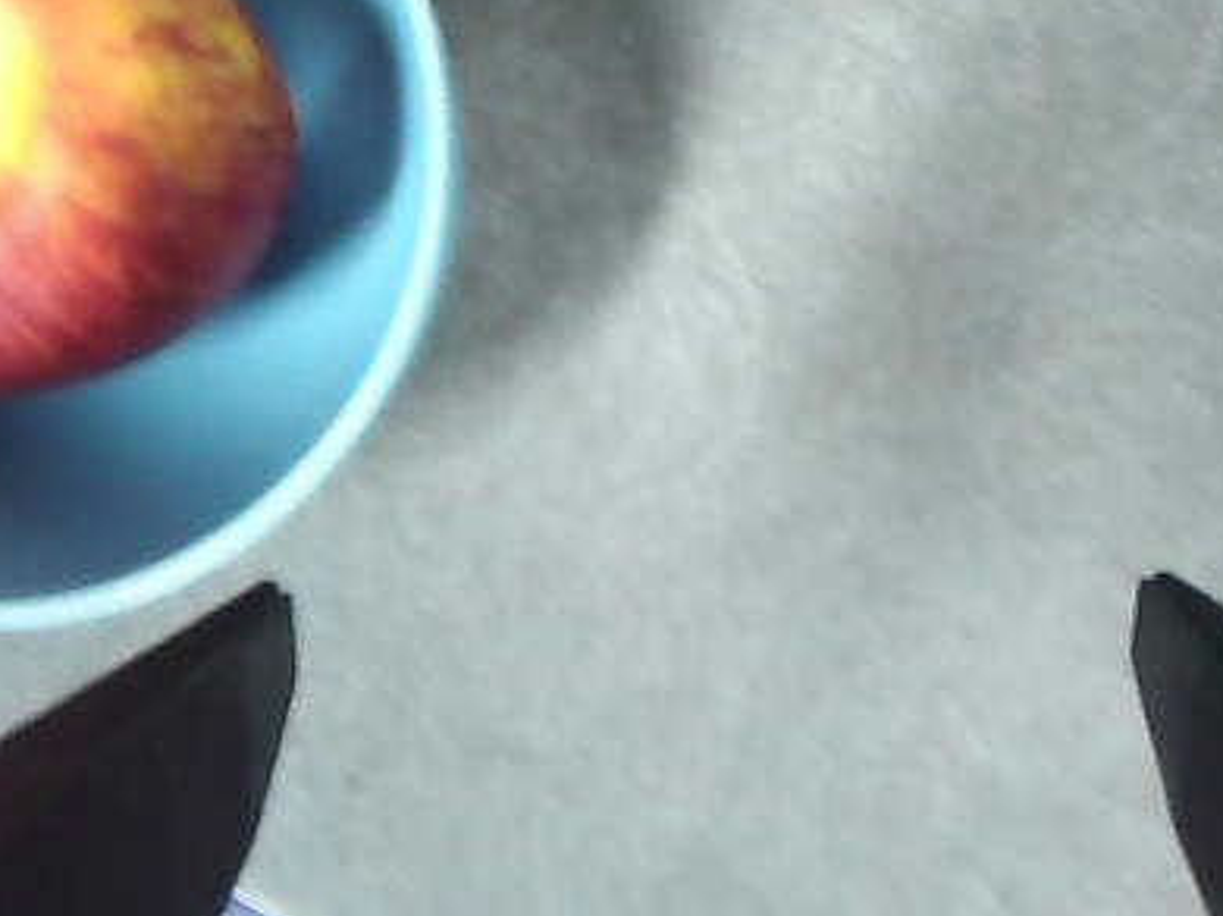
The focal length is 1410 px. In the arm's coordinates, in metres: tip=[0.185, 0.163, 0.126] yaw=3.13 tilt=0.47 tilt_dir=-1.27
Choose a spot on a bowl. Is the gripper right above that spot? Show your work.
Bowl: pixel (362, 230)
Spot straight below the gripper: (816, 514)
Error right in the image ~ -0.074 m
Error up in the image ~ 0.045 m
Image right, in the arm's axes = (cos(yaw), sin(yaw)) = (cos(3.13), sin(3.13)) = (-1.000, 0.012)
Image up, in the arm's axes = (-sin(yaw), cos(yaw)) = (-0.012, -1.000)
Move = error right * image right + error up * image up = -0.074 * (-1.000, 0.012) + 0.045 * (-0.012, -1.000) = (0.073, -0.046) m
New position = tip + move = (0.185, 0.163) + (0.073, -0.046) = (0.258, 0.117) m
Length of the move = sqrt(0.073**2 + (-0.046)**2) = 0.086 m
Lined up (within 0.02 m)? 0.086 >= 0.02, so no
